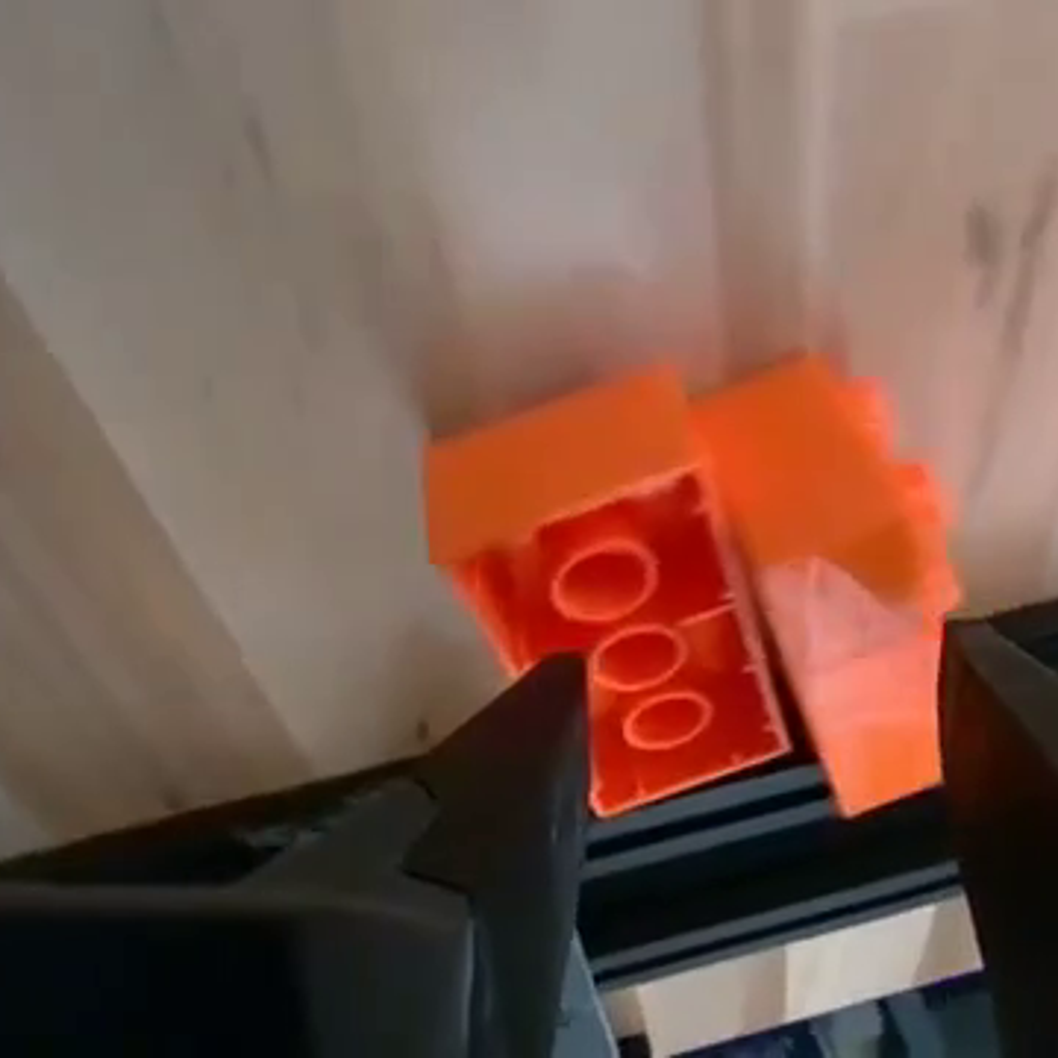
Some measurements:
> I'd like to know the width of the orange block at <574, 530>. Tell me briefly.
About 1.2 in, judging by the image.
